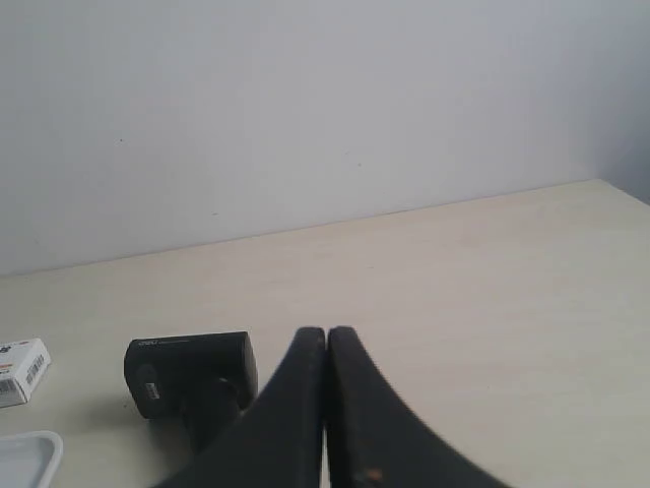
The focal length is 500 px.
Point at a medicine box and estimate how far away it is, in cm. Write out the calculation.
Location: (22, 371)
Endpoints: (25, 340), (25, 404)
Apparent span = 404 - 340 = 64 px
True span ≈ 6.0 cm
Depth = focal length × true span / apparent span = 500 × 6.0 / 64 = 46.9 cm
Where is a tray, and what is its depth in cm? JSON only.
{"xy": [25, 452], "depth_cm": 39.9}
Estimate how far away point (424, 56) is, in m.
0.613
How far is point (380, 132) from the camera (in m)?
0.654
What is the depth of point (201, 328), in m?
0.521
